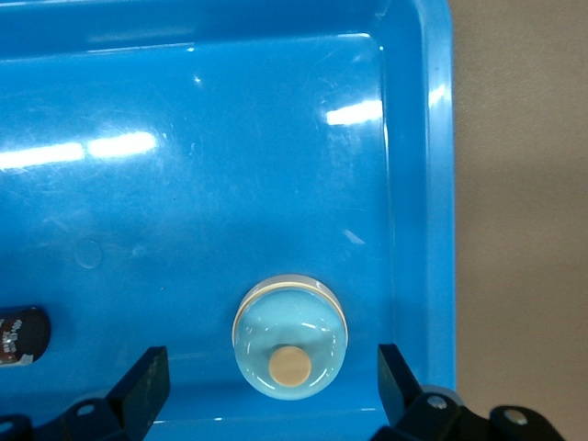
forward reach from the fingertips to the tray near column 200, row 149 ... 4.1 cm
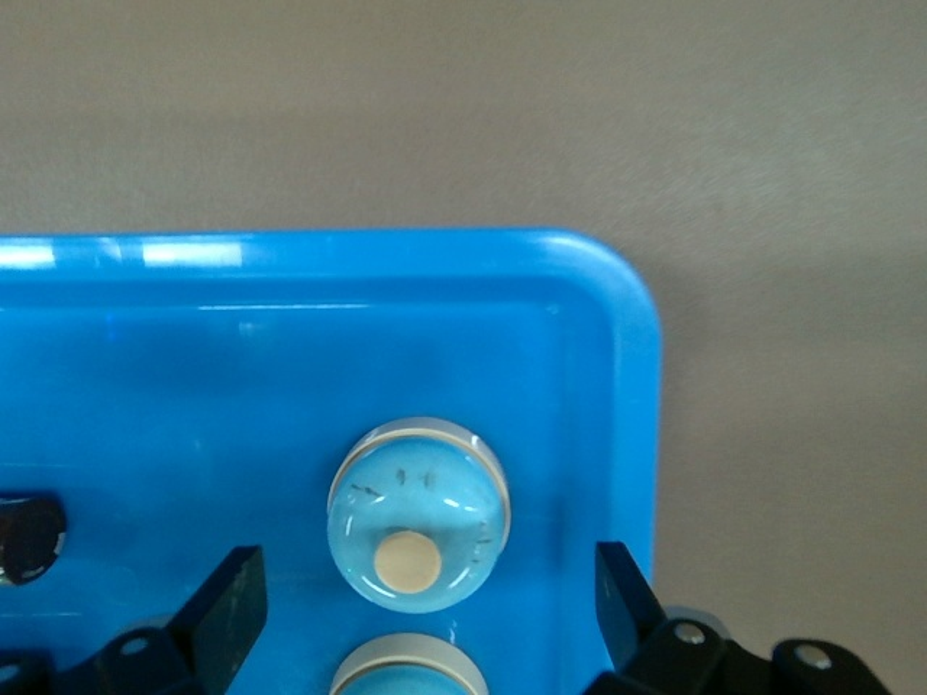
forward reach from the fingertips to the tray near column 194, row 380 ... 4.5 cm
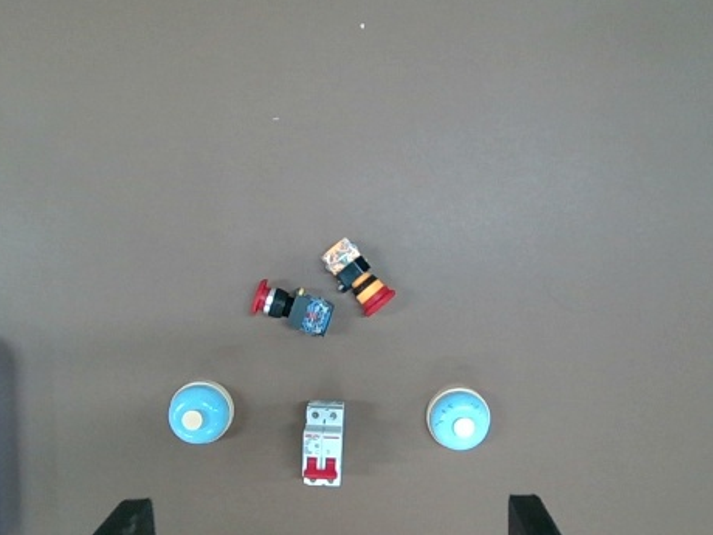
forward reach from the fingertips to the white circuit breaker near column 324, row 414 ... 40.8 cm
